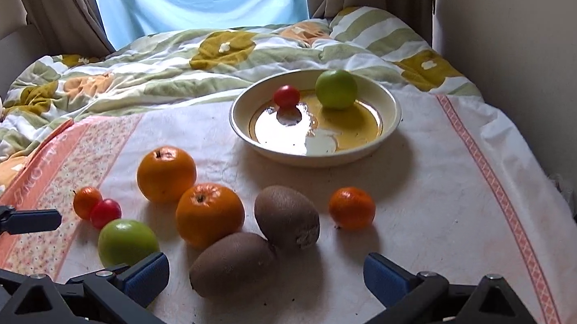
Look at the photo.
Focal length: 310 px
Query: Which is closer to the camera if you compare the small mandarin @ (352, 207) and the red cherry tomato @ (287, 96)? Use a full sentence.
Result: Between the small mandarin @ (352, 207) and the red cherry tomato @ (287, 96), the one that comes first in depth is the small mandarin.
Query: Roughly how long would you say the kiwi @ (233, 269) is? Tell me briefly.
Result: The maximum extent of the kiwi @ (233, 269) is roughly 6.4 centimetres.
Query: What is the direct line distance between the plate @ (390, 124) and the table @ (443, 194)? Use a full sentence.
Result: The distance of the plate @ (390, 124) from the table @ (443, 194) is about 9.5 centimetres.
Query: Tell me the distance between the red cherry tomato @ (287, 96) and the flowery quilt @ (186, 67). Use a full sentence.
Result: Going straight from the red cherry tomato @ (287, 96) to the flowery quilt @ (186, 67) covers 75.1 centimetres.
